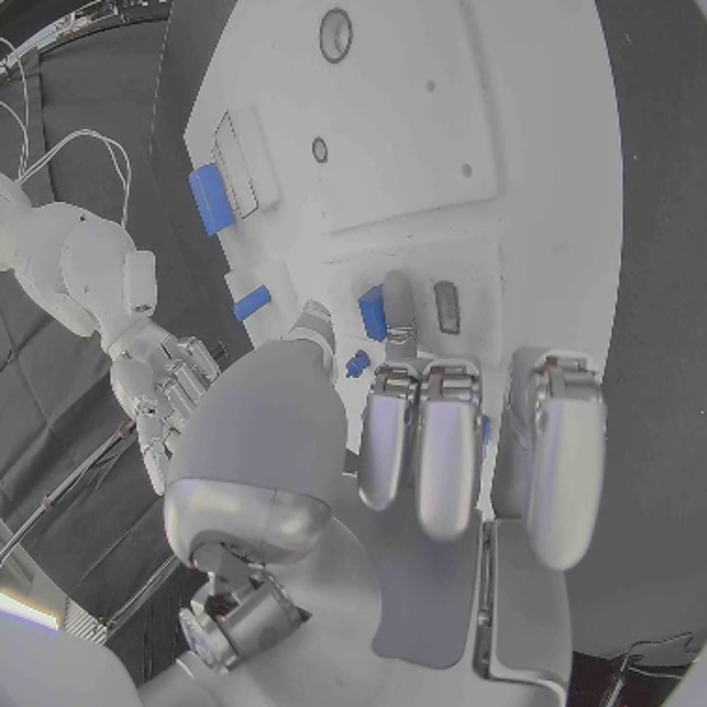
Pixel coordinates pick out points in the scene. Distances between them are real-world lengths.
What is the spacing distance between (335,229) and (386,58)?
0.274ft

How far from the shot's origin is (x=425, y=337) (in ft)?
0.46

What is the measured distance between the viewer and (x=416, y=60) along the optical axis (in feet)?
0.23

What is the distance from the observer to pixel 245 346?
0.46 meters

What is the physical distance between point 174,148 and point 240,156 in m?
0.29

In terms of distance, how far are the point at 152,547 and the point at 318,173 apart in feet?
4.51

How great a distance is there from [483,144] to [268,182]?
6.02 inches

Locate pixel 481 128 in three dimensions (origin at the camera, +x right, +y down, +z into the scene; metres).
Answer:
(0.049, -0.066, 0.072)

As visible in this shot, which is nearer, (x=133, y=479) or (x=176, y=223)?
(x=176, y=223)

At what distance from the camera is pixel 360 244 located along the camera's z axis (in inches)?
5.89

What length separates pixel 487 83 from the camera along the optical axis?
0.07 meters

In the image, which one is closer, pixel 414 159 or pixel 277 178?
pixel 414 159

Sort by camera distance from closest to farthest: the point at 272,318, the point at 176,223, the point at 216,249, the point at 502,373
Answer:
the point at 502,373
the point at 272,318
the point at 216,249
the point at 176,223

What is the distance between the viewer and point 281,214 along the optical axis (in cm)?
18.7

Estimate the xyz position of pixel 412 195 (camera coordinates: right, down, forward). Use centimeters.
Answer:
(2.7, -5.8, 10.4)

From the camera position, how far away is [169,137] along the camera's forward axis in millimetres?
298

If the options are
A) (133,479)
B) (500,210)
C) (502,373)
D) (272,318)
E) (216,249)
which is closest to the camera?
(500,210)

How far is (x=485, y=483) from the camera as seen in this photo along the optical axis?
169mm

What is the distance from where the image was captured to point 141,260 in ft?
0.58

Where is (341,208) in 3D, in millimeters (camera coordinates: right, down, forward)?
(-7, -67, 136)

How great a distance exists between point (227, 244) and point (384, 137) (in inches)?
10.31

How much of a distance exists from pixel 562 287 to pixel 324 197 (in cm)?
13.1
